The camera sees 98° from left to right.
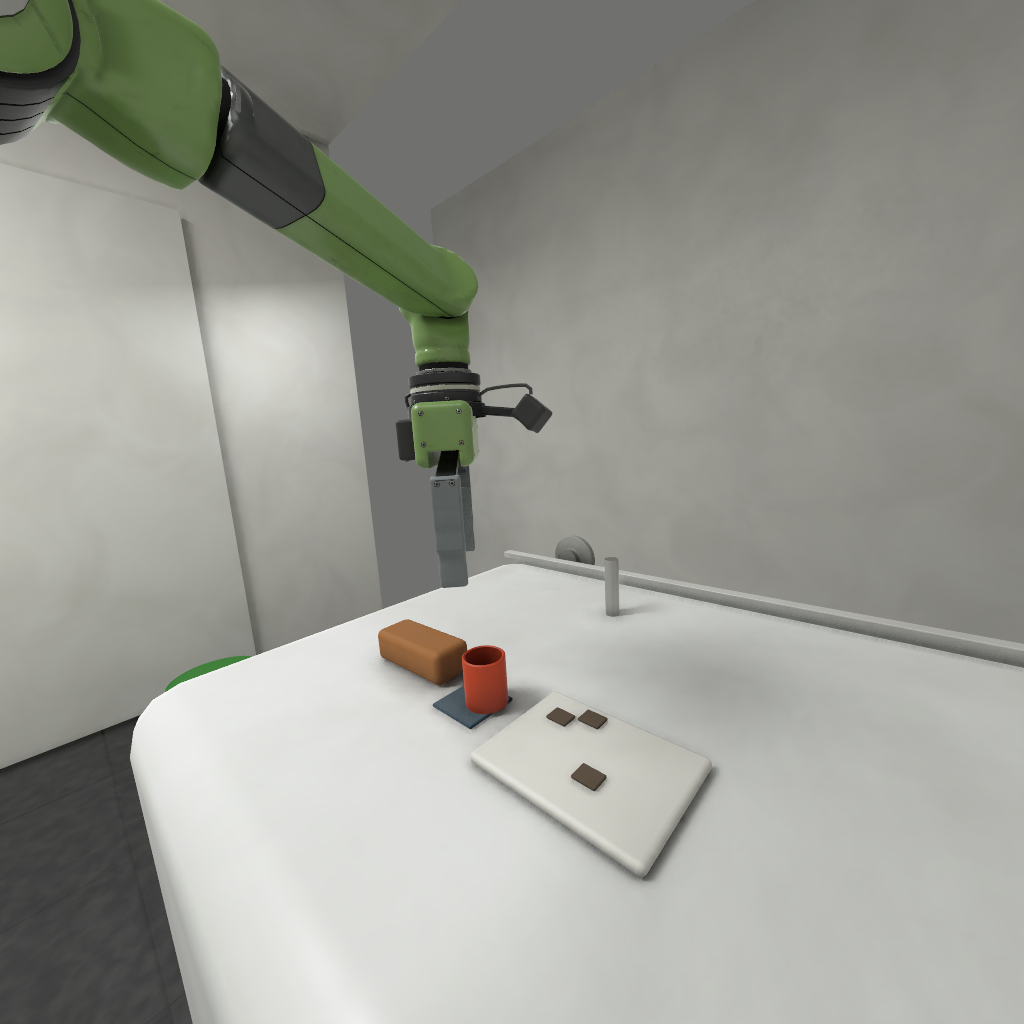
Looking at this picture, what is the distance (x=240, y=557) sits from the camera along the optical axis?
220.0 cm

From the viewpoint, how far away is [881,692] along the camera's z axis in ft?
1.43

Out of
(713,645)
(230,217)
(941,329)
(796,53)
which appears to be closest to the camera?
(713,645)

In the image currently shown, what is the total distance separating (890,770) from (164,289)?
2.60 metres

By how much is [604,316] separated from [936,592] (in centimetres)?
184.5

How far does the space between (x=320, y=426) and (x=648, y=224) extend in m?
1.96

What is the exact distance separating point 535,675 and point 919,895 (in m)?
0.33

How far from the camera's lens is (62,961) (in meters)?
1.01

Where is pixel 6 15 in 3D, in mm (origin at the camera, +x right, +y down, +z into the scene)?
(-169, -166, 148)

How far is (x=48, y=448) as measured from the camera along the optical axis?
1658 mm

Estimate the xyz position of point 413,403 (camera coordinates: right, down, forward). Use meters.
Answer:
(-0.086, -0.094, 0.383)

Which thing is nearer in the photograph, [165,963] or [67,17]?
[67,17]

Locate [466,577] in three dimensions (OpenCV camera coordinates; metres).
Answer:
(-0.038, 0.054, 0.366)

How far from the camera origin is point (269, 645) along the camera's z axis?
2331 millimetres

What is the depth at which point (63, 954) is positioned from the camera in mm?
1022

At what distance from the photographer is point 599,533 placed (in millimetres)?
2576

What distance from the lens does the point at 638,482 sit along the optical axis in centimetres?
235.4

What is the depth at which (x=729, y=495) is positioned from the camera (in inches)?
80.79

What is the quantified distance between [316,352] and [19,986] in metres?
2.38

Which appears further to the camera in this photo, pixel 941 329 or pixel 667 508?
pixel 667 508

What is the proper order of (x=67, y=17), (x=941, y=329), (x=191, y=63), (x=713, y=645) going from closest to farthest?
(x=67, y=17)
(x=191, y=63)
(x=713, y=645)
(x=941, y=329)

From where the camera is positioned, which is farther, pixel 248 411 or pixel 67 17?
pixel 248 411

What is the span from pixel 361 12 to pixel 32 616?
8.443ft
